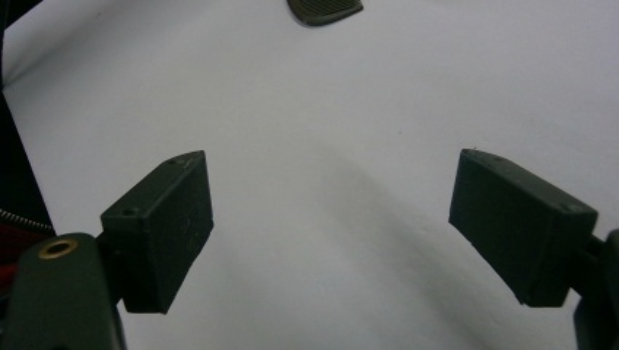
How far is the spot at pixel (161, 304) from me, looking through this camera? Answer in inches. 2.9 inches
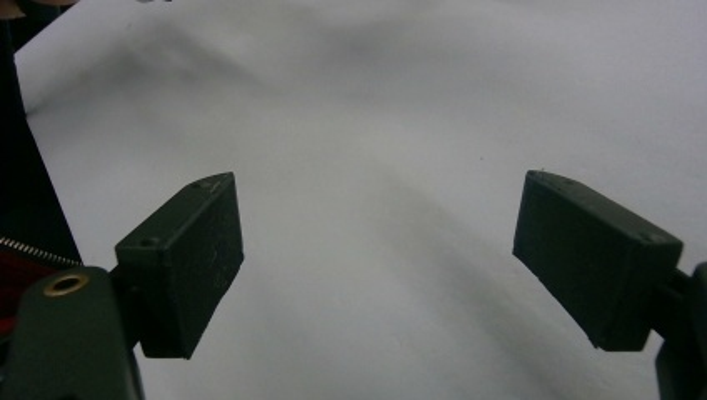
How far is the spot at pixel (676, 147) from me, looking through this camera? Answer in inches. 5.5 inches
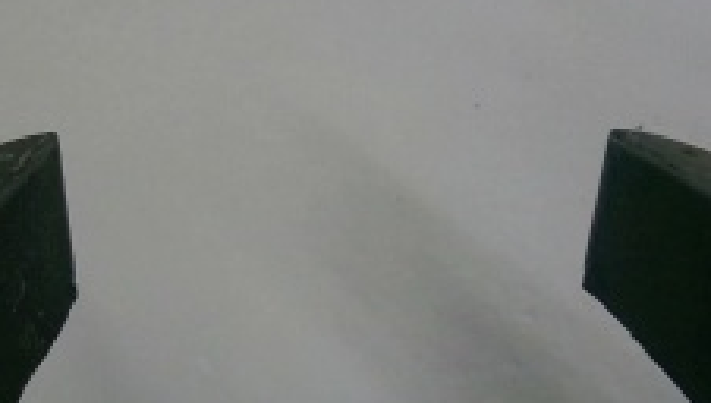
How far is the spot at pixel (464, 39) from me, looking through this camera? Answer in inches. 7.3 inches
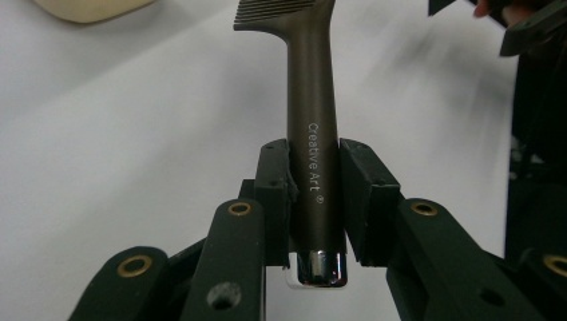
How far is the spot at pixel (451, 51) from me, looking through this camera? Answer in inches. 13.1 inches
